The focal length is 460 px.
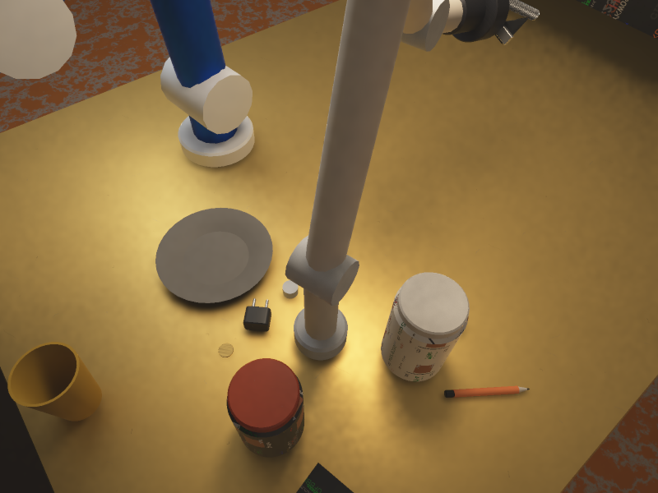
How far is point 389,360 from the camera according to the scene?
0.624m

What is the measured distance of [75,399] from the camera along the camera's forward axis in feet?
1.784

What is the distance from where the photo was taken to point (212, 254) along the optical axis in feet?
2.448

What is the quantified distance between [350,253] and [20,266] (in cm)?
52.1

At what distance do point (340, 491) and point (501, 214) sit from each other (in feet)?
1.726

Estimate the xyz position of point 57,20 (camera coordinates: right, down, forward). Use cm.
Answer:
(-30.4, -25.3, 51.9)

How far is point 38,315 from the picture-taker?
68.0 centimetres

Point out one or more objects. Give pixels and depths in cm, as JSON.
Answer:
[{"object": "cup", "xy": [52, 379], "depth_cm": 58.7}, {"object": "bolt", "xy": [524, 9], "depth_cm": 68.8}, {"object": "plug", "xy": [257, 317], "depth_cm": 66.0}, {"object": "pen", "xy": [484, 391], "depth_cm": 62.3}]

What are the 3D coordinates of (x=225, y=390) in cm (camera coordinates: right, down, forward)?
(-13.9, 19.4, 62.4)

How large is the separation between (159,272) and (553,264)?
0.626m

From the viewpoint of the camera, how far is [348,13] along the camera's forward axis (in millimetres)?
329

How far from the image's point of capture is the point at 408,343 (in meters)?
0.551

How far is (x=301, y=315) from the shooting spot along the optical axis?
0.654 meters

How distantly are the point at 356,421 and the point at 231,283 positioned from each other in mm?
276

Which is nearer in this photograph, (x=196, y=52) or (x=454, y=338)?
(x=454, y=338)

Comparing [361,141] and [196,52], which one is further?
[196,52]

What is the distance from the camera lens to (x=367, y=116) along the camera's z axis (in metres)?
0.370

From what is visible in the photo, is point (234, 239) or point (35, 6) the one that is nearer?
point (35, 6)
